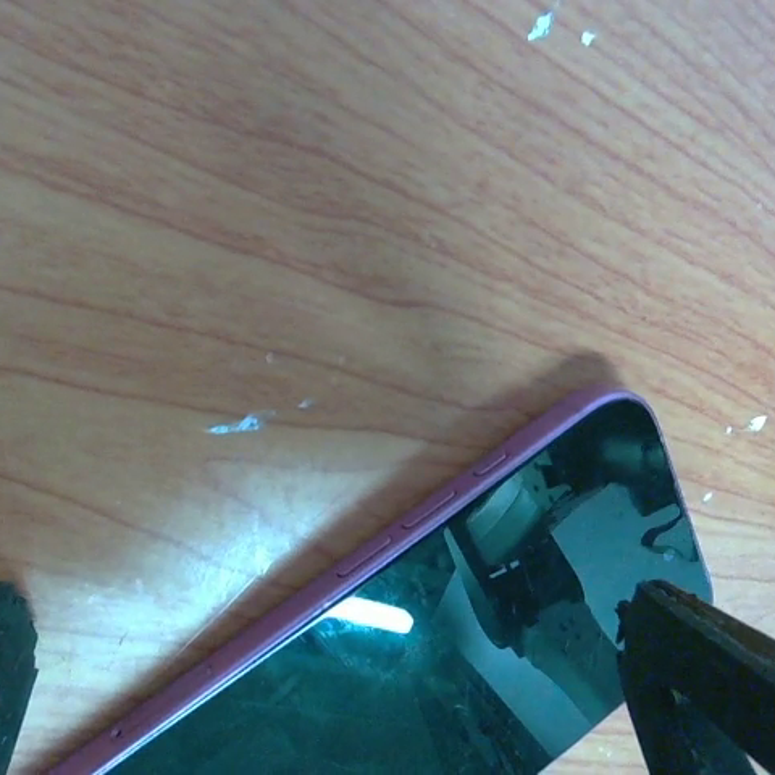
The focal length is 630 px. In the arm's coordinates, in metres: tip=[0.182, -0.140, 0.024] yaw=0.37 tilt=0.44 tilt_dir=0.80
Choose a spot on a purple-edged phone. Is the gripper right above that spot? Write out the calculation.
Purple-edged phone: at (452, 649)
Going straight down, the gripper lands at: (283, 562)
Gap right in the image ~ 0.032 m
Gap up in the image ~ -0.023 m
Image right, in the arm's axes = (cos(yaw), sin(yaw)) = (cos(0.37), sin(0.37)) = (0.932, 0.362)
Image up, in the arm's axes = (-sin(yaw), cos(yaw)) = (-0.362, 0.932)
Move = gap right * image right + gap up * image up = 0.032 * (0.932, 0.362) + (-0.023) * (-0.362, 0.932) = (0.038, -0.010) m
New position = tip + move = (0.182, -0.140) + (0.038, -0.010) = (0.220, -0.150) m
Distance to move = sqrt(0.038**2 + (-0.010)**2) = 0.039 m
Lined up (within 0.02 m)? 0.039 >= 0.02, so no
